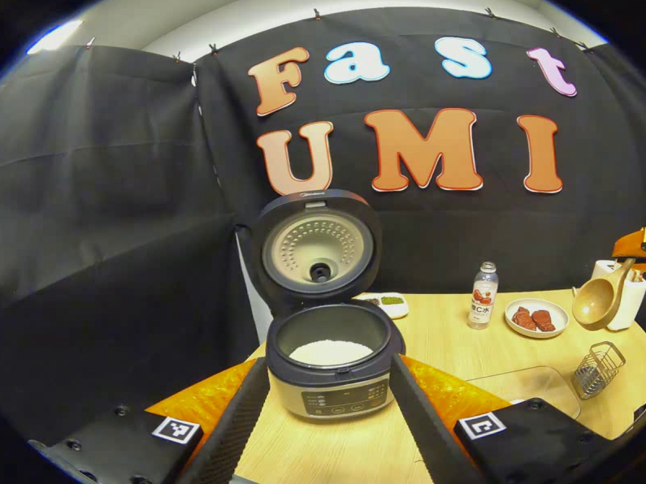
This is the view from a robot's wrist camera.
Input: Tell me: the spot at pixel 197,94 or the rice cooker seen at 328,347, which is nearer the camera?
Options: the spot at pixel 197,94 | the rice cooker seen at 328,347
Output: the rice cooker seen at 328,347
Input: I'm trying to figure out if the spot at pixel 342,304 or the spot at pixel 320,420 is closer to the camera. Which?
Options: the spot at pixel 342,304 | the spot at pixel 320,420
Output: the spot at pixel 320,420
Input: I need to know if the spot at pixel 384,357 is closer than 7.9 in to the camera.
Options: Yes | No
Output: No
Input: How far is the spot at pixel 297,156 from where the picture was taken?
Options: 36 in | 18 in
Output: 36 in
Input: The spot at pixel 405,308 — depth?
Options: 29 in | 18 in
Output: 29 in
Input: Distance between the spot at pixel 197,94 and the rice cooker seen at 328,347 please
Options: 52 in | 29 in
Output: 52 in
